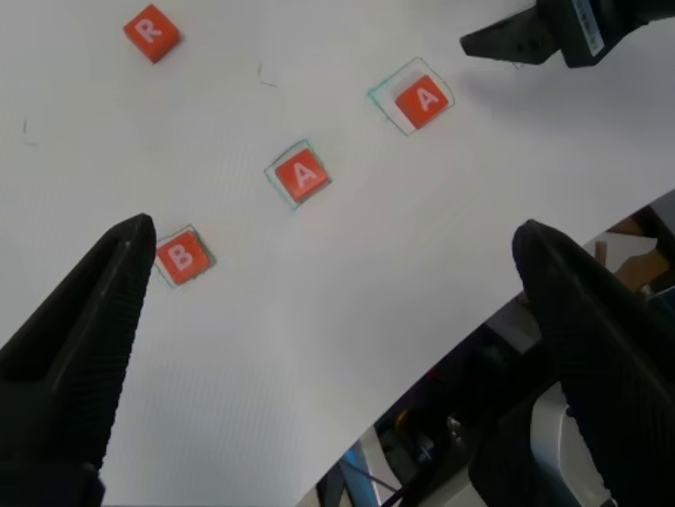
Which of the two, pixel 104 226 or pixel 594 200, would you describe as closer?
pixel 104 226

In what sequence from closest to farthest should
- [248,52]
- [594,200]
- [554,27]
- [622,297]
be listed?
[622,297] → [554,27] → [248,52] → [594,200]

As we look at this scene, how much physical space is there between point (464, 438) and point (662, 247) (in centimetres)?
105.7

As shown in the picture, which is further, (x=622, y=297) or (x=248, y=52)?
(x=248, y=52)

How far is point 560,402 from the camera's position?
39.9 cm

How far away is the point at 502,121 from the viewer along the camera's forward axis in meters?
0.416

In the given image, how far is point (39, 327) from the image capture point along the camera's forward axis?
83 mm

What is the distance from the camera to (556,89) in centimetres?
42.8

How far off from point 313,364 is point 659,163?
1.153 ft

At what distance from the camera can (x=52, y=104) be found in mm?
343

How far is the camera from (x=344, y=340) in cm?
37.6

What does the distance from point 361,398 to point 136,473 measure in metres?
0.177

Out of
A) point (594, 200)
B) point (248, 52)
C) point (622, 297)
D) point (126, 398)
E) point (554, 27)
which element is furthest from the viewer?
point (594, 200)

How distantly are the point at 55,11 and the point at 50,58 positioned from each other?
0.124ft

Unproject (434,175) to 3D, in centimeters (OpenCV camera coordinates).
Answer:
(7.9, -6.4, 40.0)

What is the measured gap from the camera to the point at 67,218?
340 mm

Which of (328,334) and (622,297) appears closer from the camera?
(622,297)

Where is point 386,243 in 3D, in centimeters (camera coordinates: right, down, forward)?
(3.8, -0.8, 38.8)

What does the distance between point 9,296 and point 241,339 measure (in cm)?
17.4

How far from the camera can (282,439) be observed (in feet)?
1.185

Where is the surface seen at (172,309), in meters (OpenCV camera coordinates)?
(-0.125, 0.043, 0.351)

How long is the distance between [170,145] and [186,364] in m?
0.168

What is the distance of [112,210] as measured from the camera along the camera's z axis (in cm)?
34.7
